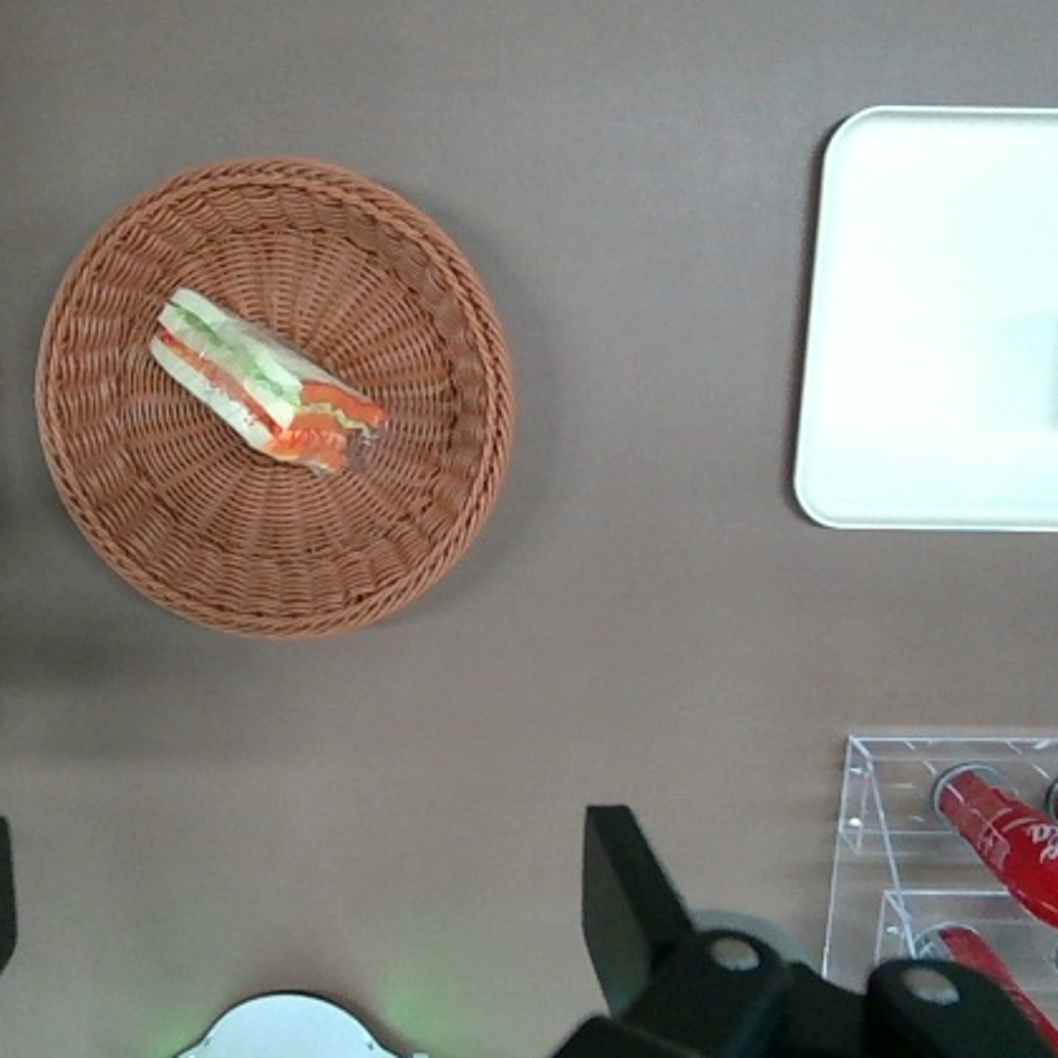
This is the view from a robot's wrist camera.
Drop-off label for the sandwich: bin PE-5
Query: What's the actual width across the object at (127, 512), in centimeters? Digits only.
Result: 29.6
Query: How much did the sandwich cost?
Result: The photo can't tell me what it cost.
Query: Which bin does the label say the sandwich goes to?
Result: Bin PE-5
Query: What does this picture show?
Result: A gripper's view of a grey-brown surface with a sandwich in a round wicker basket, a white tray, and a clear rack holding red cans.
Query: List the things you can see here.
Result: Wicker basket, wrapped sandwich, white tray, clear rack, red cans, black gripper parts and a white rounded object at the bottom edge.
